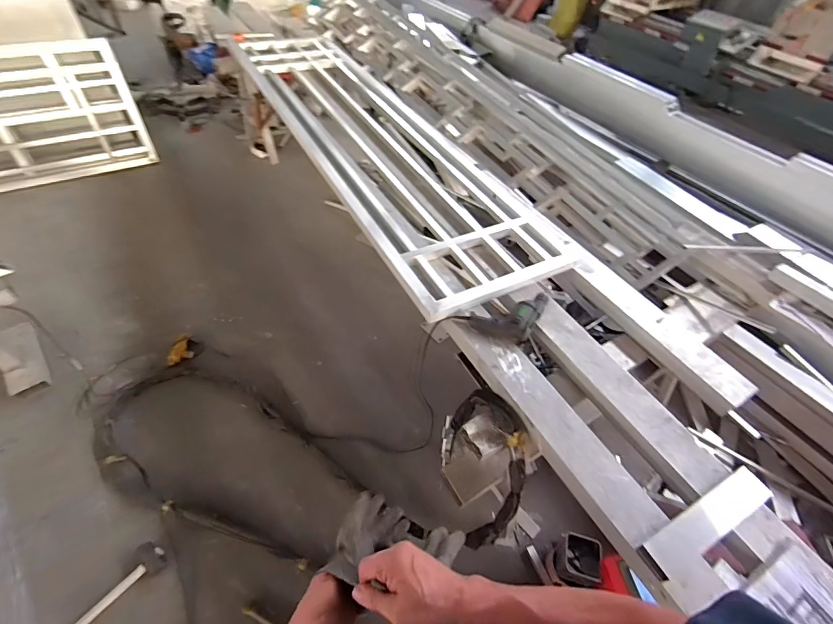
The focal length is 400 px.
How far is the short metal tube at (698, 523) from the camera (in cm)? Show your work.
Endpoints: (654, 564), (759, 479)
Actual span ≈ 30.2 cm
Apparent span = √((759 - 654)² + (564 - 479)²) = 135 px
Distance from the camera = focal length × actual span / apparent span = 400 × 30.2 / 135 = 89.5 cm
